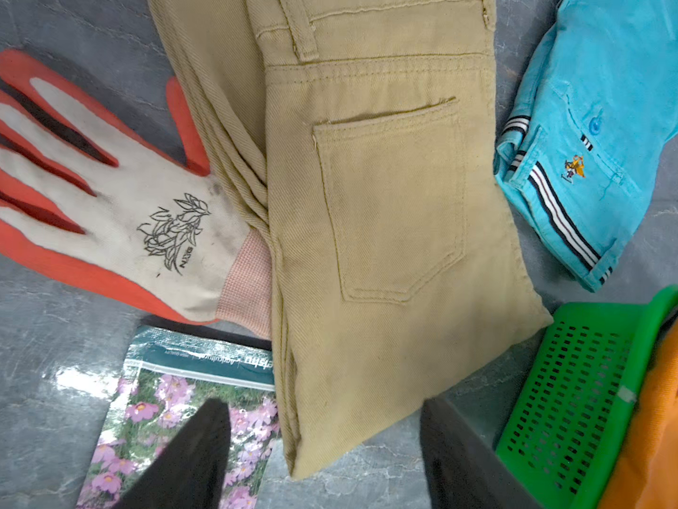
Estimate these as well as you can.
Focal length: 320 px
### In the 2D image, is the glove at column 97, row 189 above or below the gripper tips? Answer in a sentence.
The glove at column 97, row 189 appears above the gripper tips in the 2D image.

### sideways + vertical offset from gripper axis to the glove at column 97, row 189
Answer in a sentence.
The sideways and vertical offset from the gripper's axis to the glove at column 97, row 189 is 11.9 centimeters to the left and 3.0 centimeters up.

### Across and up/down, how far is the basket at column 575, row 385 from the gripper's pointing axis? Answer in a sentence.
It's 23.3 centimeters to the right and 15.7 centimeters down.

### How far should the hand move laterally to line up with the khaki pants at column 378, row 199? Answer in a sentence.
It's 4.2 centimeters to the right.

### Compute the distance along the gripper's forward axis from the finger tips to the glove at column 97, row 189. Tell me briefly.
Around 10.2 centimeters to go.

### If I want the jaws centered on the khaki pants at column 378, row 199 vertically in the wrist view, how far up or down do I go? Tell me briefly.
Looks like 0.8 centimeters up.

